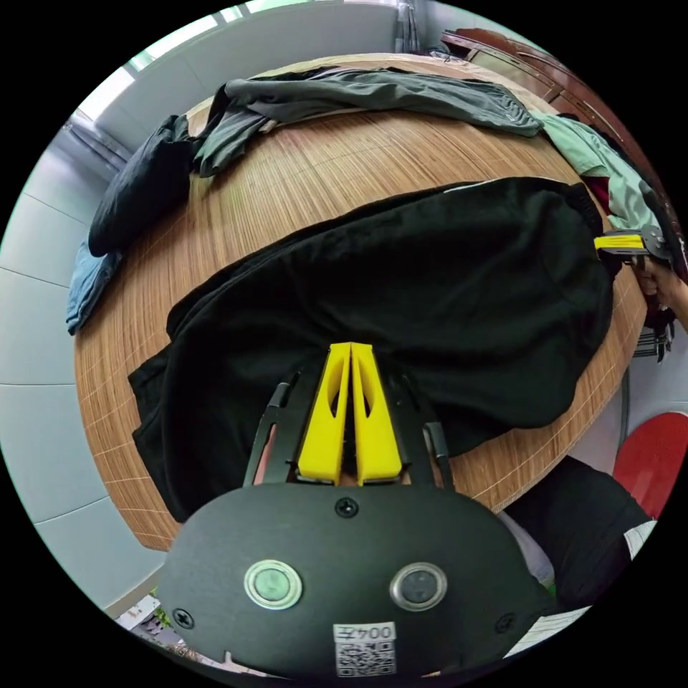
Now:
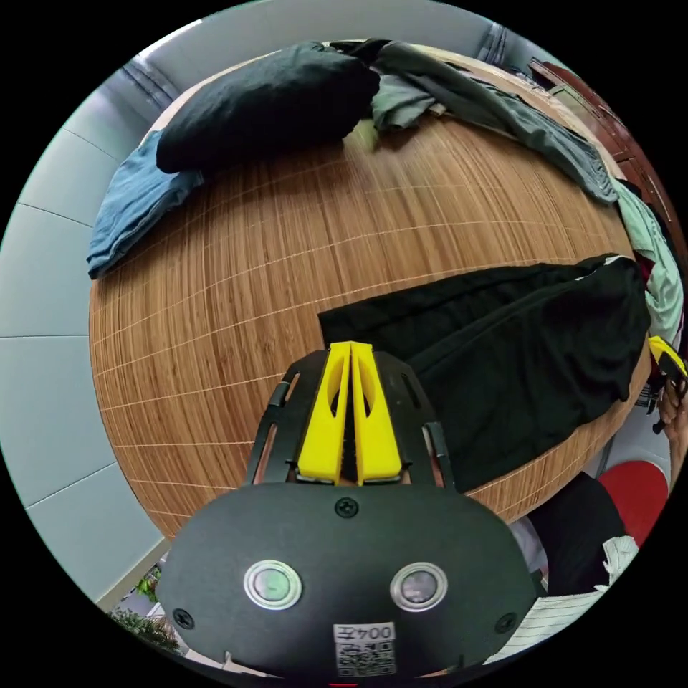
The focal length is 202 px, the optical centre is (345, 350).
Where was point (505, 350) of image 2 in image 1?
[293, 327]
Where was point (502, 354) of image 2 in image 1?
[289, 332]
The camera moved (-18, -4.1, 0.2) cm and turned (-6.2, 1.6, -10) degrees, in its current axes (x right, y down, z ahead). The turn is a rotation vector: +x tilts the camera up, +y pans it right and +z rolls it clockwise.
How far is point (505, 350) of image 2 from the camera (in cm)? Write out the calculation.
In image 1: (293, 327)
Lens distortion: too large to triangulate
Depth by eye ≈ 14.6 cm
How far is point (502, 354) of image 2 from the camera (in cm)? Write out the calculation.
In image 1: (289, 332)
Lens distortion: too large to triangulate
Depth by eye ≈ 14.6 cm
